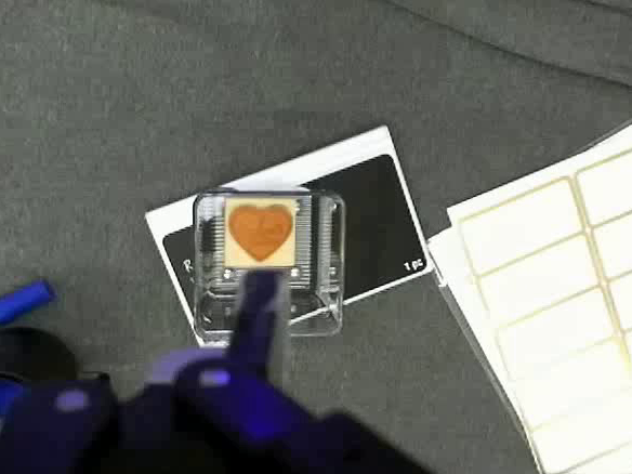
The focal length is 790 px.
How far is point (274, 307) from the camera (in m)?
0.139
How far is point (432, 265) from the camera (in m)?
0.645
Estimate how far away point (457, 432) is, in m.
0.680
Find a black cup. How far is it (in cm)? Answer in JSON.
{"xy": [21, 354], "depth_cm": 53.8}
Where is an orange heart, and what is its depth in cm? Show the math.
Location: (261, 224)
Edges: (239, 245), (280, 204)
Size in the image = √((280 − 239)² + (245 − 204)²) = 58 px
Actual size ≈ 4.1 cm
Distance from the camera = focal length × actual size ÷ size in the image = 790 × 4.1 ÷ 58 = 55.8 cm
